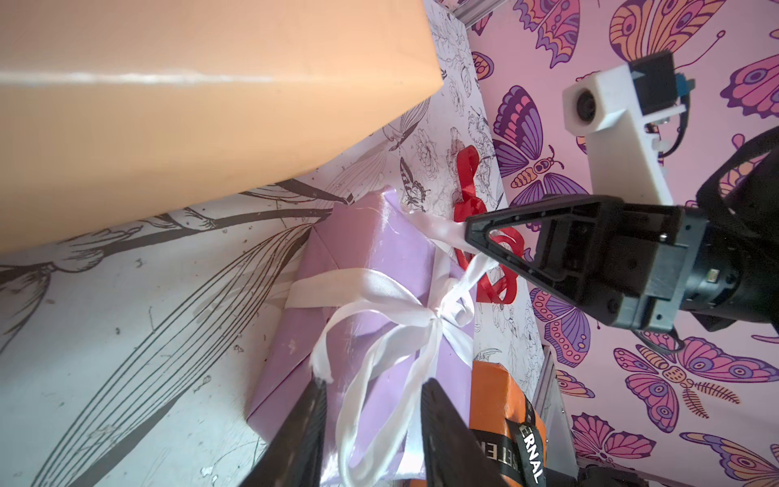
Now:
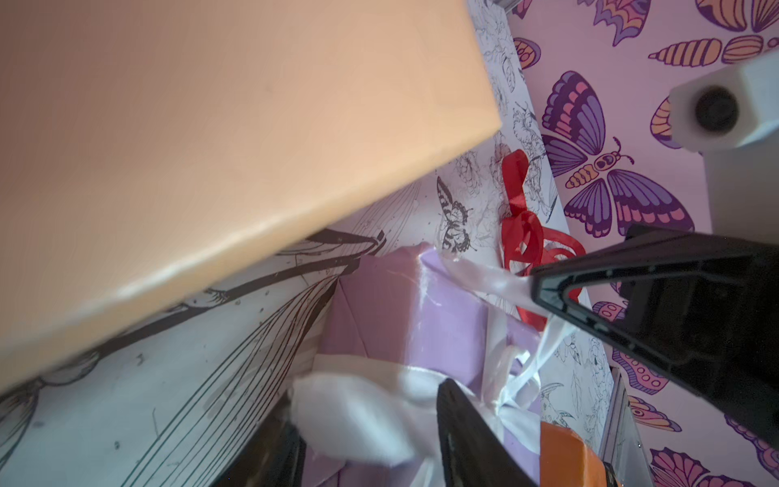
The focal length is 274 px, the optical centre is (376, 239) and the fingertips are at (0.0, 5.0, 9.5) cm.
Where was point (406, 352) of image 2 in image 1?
[369, 260]
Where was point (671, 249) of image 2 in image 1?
[556, 201]
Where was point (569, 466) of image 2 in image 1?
[496, 390]
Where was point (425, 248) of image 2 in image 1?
[387, 189]
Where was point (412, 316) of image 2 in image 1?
[375, 235]
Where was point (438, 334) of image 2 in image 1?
[396, 254]
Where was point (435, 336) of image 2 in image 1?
[393, 254]
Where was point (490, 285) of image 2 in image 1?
[436, 230]
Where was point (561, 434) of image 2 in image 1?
[492, 368]
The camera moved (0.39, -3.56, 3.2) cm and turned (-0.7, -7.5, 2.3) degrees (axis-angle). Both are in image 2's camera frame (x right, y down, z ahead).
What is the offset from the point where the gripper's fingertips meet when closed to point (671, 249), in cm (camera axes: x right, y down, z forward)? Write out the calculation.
Same point in image 1: (556, 201)
Lens distortion: small
Corrected for the turn = (556, 201) rotated by (0.7, 7.5, -2.3) degrees = (611, 185)
Disparity in y = 185 - 249 = -64 px
Pixels from centre = 185 - 239 = -54 px
Depth = (focal length * move down - pixels from centre * move ahead) / disparity = (274 * (-3.56) - (-54) * 3.2) / (-64) = (-975.44 - (-172.8)) / (-64) = -802.64 / (-64) = 12.5 cm
Right of the camera = (x - centre x) * depth / focal length = (671 - 376) * 12.5 / 274 = 13.5 cm
Down from the camera = (y - centre y) * depth / focal length = (249 - 239) * 12.5 / 274 = 0.5 cm
From the fingertips = (right, down, depth) - fingertips = (13.5, 0.5, 12.5) - (0.0, 5.0, 9.5) = (13.5, -4.5, 3.0) cm
Between the fingers? no
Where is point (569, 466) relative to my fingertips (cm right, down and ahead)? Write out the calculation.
Same point in image 1: (496, 390)
Lens distortion: small
Corrected for the turn = (496, 390) rotated by (0.7, 7.5, -2.3) degrees = (547, 390)
Disparity in y = 390 - 466 = -76 px
Pixels from centre = 390 - 239 = 151 px
Depth = (focal length * move down - pixels from centre * move ahead) / disparity = (274 * (-3.56) - 151 * 3.2) / (-76) = (-975.44 - 483.2) / (-76) = -1458.64 / (-76) = 19.2 cm
Right of the camera: about 13.6 cm
Down from the camera: about 15.0 cm
From the fingertips = (right, down, depth) - fingertips = (13.6, 15.0, 19.2) - (0.0, 5.0, 9.5) = (13.6, 10.0, 9.7) cm
Between the fingers? no
